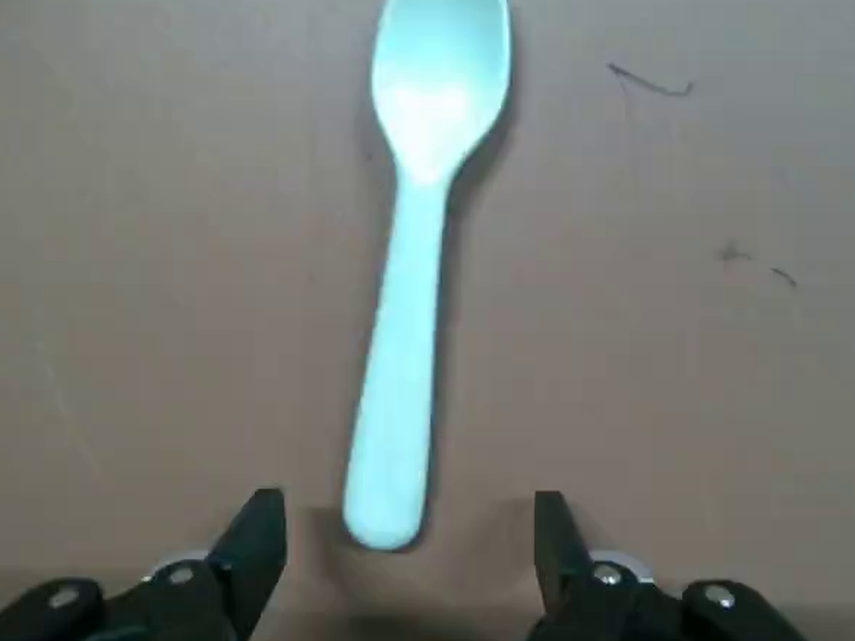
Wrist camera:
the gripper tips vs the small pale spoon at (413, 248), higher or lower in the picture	Lower.
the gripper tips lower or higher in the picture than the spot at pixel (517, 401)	Lower.
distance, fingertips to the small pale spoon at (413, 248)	7.2 centimetres.
